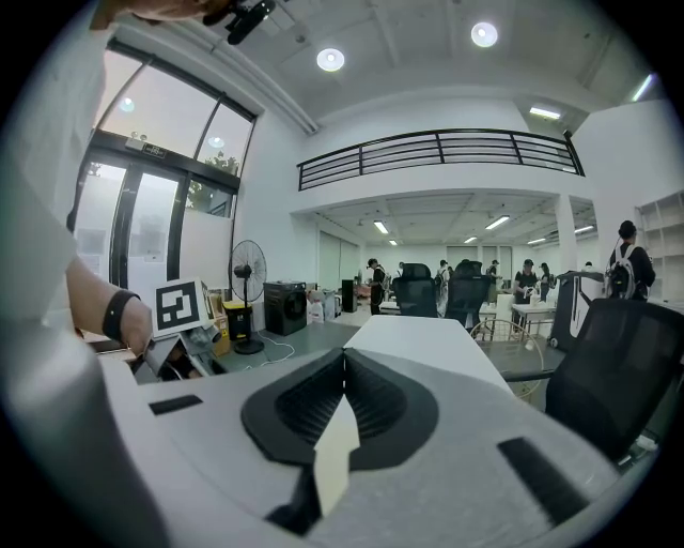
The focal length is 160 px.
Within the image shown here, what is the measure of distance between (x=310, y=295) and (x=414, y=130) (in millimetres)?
4157

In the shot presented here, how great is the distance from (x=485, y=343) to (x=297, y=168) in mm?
5343

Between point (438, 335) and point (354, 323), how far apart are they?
3.252m

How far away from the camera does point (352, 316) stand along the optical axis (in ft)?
14.735

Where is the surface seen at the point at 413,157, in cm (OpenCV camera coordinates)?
(127.0, -203.8, 246.4)

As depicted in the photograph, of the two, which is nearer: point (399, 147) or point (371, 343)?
point (371, 343)

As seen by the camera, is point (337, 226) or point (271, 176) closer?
point (271, 176)

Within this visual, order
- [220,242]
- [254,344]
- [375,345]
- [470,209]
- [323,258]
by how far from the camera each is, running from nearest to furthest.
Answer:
1. [375,345]
2. [254,344]
3. [220,242]
4. [470,209]
5. [323,258]

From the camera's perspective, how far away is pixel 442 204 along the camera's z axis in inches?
120.32

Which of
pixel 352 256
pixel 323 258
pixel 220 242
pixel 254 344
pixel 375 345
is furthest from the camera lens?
pixel 352 256

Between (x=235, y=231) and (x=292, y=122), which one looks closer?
(x=235, y=231)

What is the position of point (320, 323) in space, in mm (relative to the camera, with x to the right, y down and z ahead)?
(-504, 1166, 3290)

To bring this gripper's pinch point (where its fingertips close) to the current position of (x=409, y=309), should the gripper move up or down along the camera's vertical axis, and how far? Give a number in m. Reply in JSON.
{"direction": "down", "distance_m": 0.340}

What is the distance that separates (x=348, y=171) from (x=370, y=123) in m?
1.347

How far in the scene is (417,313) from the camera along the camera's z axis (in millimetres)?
1464

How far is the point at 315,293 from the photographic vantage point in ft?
11.981

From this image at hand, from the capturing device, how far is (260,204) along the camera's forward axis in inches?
109.61

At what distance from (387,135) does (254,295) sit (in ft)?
12.659

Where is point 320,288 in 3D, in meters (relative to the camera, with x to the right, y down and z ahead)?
(-0.732, 0.600, 4.888)

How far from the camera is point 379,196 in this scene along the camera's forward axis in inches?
104.53

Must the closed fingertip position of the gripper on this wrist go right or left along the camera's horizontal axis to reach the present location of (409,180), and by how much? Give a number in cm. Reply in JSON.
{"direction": "right", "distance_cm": 111.2}

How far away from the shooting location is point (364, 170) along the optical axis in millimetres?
2933

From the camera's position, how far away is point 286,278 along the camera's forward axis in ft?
11.449

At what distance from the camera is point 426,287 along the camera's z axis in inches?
60.86

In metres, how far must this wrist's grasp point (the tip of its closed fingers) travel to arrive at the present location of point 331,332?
2.979

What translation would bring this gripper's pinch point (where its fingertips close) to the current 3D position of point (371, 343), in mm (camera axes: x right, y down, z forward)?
(136, 292, 597)

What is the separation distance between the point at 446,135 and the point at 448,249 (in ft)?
14.967
